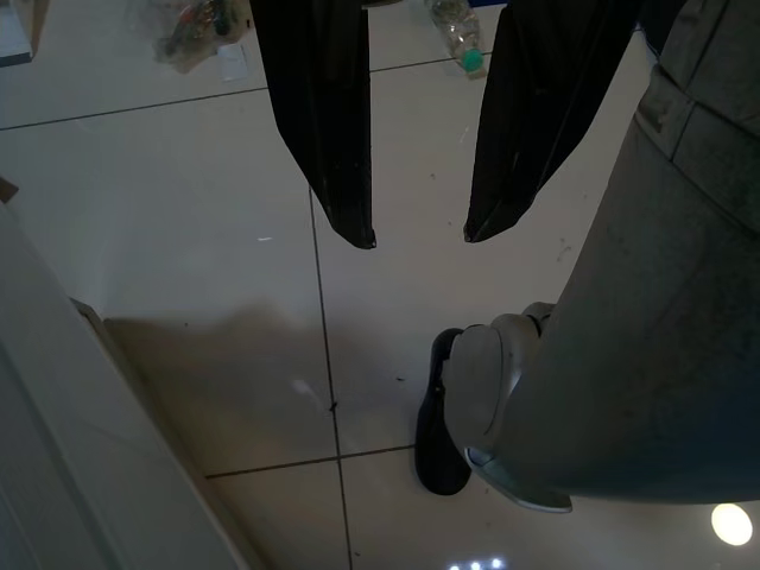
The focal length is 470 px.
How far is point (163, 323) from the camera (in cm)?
61.8
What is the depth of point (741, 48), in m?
0.078
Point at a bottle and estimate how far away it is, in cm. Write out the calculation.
Position in the image: (457, 30)
Edges: (444, 43), (479, 26)
Span in pixels = √((479 − 444)² + (43 − 26)²) = 39 px
Physical span ≈ 5.7 cm
Depth = focal length × physical span ÷ span in pixels = 470 × 5.7 ÷ 39 = 68.7 cm
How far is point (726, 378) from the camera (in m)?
0.091
